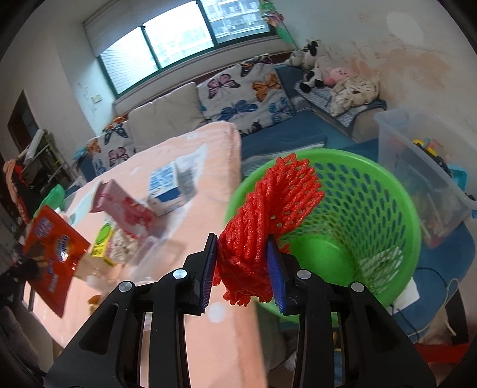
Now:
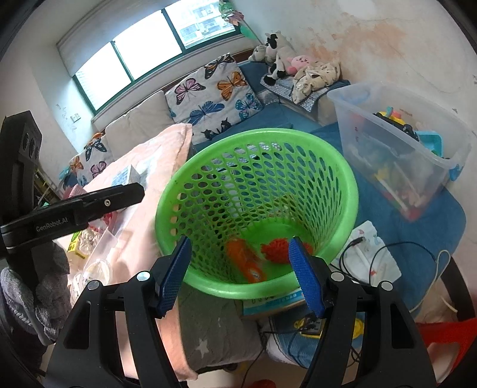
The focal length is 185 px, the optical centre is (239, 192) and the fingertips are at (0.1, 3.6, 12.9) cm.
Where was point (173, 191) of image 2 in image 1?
[240, 204]
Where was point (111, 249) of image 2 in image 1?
[151, 260]
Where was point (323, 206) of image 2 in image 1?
[375, 232]
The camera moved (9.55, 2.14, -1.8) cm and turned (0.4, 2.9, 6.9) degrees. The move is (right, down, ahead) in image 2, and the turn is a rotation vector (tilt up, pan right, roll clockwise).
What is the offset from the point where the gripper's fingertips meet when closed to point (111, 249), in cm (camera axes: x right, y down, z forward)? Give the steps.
In image 1: (151, 260)
Lens distortion: too large to triangulate
Estimated depth ≈ 25.7 cm
Right of the camera ≈ -22.8 cm
Down from the camera ≈ 10.0 cm
From the fingertips = (right, down, depth) - fingertips = (-22.8, 10.0, 25.7) - (0.1, 3.6, 12.9) = (-22.9, 6.4, 12.8) cm
Between the fingers? no
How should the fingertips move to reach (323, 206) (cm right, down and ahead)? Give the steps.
In image 1: (375, 232)
Lens distortion: too large to triangulate
Estimated depth ≈ 28.8 cm
Right of the camera ≈ 14.1 cm
Down from the camera ≈ 2.3 cm
From the fingertips = (right, down, depth) - fingertips = (14.1, 2.3, 28.8) - (0.1, 3.6, 12.9) = (14.0, -1.3, 15.9) cm
Between the fingers? no
